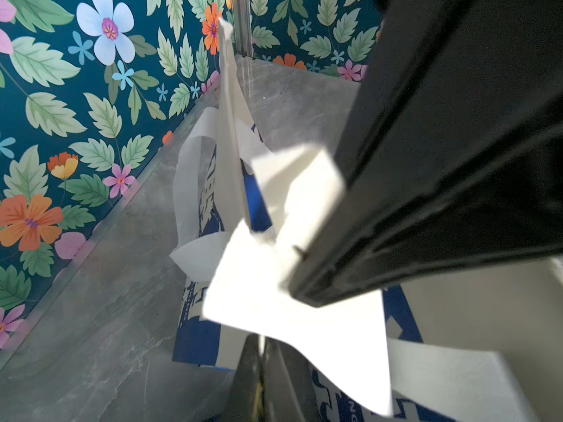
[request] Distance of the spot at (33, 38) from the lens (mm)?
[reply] 245 millimetres
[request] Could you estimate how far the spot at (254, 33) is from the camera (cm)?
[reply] 62 centimetres
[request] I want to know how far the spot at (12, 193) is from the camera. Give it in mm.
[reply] 269 millimetres
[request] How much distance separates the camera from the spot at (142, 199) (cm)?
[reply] 40 centimetres
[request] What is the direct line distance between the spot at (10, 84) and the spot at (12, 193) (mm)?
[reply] 120 millimetres
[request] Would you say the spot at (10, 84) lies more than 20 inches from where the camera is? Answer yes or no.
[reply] No
